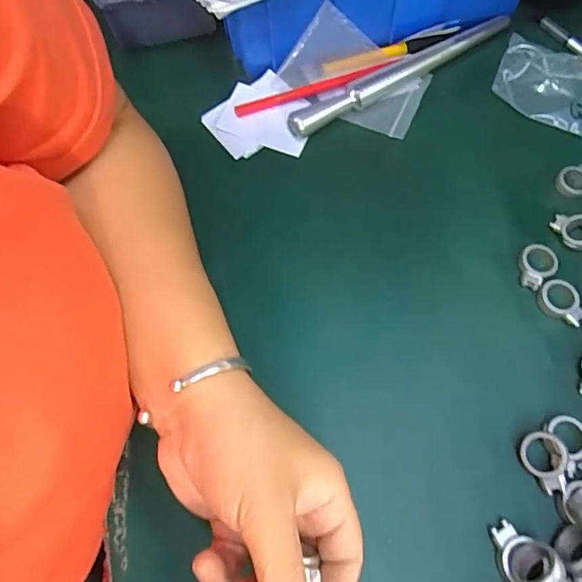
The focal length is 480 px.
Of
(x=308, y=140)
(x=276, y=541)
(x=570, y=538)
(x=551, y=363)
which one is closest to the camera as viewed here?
(x=276, y=541)

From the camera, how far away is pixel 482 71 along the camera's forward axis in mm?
413

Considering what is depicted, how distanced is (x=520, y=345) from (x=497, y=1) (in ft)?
1.004

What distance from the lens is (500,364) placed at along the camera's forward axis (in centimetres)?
31.9

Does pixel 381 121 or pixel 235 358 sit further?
pixel 381 121

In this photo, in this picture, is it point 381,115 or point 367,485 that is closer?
point 367,485

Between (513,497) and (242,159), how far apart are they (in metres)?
0.309

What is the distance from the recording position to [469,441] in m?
0.303

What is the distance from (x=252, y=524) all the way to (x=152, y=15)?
404mm

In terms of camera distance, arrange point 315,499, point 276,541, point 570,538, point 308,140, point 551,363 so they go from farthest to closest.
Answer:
point 308,140
point 551,363
point 570,538
point 315,499
point 276,541

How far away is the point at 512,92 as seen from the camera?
1.313 feet

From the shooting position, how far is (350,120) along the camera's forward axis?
0.408 metres

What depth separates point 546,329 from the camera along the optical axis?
1.066 feet

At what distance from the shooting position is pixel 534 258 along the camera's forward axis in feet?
1.102

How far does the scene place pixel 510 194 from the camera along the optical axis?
14.49 inches

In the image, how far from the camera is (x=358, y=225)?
376 mm

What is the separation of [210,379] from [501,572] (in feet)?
0.641

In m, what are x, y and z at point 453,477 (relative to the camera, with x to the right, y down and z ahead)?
(0.101, 0.114, 0.297)

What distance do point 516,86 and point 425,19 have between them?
100mm

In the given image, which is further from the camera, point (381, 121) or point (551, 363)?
point (381, 121)

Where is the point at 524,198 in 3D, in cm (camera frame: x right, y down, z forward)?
(18.4, -7.3, 36.3)

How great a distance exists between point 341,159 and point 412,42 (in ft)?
0.449

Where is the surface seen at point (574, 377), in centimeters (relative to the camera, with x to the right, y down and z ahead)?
(18.9, 5.7, 30.9)
